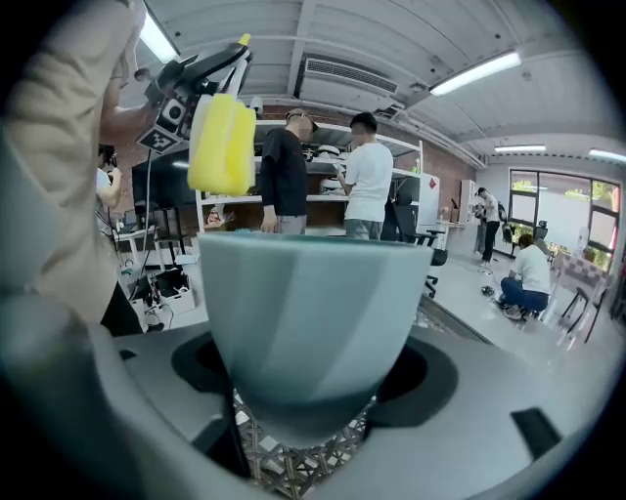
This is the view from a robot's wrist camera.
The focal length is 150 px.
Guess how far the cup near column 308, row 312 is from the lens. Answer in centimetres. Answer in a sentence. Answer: The distance from the camera to the cup near column 308, row 312 is 7.3 centimetres.
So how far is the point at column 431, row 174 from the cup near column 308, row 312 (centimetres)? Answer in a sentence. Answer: Going straight from the point at column 431, row 174 to the cup near column 308, row 312 covers 392.2 centimetres.
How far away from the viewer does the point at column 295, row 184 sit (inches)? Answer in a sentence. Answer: The range from the camera to the point at column 295, row 184 is 37.0 inches.
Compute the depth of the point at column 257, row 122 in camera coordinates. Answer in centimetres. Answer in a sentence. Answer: In this image, the depth of the point at column 257, row 122 is roughly 122.6 centimetres.
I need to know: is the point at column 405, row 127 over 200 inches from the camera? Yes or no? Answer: No.
